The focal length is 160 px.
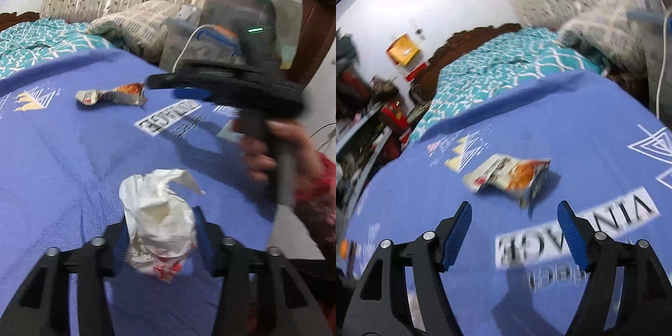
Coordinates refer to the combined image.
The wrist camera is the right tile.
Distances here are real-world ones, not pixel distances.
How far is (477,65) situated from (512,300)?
1677mm

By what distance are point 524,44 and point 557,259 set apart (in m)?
1.663

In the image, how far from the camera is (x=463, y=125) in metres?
0.459

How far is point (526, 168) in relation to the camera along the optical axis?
187mm

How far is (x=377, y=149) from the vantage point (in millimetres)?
1288

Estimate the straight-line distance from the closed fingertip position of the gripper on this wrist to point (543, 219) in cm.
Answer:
5.4

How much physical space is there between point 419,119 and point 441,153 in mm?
1661

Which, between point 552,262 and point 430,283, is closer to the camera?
point 430,283

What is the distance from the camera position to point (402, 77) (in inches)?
63.80

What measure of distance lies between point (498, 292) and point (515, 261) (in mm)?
40

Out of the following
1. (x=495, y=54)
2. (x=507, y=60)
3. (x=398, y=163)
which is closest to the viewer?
(x=398, y=163)

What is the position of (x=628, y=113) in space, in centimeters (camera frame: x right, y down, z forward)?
(21.8, -9.6, 20.5)

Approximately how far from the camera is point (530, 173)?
0.178 m

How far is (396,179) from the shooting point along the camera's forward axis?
460 mm

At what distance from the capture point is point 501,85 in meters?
0.555

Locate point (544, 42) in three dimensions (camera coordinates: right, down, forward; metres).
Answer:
(0.324, -1.073, 1.017)

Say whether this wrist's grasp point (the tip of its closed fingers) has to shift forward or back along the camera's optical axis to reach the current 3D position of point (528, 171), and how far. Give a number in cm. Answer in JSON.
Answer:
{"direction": "forward", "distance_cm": 5.2}

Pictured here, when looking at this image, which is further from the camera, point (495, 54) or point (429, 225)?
point (495, 54)

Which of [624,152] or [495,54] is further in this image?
[495,54]

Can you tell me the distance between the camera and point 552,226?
155 millimetres

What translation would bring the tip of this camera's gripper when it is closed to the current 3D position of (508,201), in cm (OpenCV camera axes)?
(-0.4, 0.9, 7.6)

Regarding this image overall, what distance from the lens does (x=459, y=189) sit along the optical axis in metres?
0.268

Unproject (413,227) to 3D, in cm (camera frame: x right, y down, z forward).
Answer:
(-17.4, 11.3, 25.3)

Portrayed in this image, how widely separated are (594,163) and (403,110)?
243.1 cm

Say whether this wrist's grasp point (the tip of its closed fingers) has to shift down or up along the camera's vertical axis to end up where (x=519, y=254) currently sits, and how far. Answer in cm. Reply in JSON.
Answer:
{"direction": "down", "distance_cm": 5.6}

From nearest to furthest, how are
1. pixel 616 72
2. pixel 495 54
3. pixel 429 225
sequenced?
pixel 429 225
pixel 616 72
pixel 495 54

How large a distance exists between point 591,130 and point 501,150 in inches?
6.41
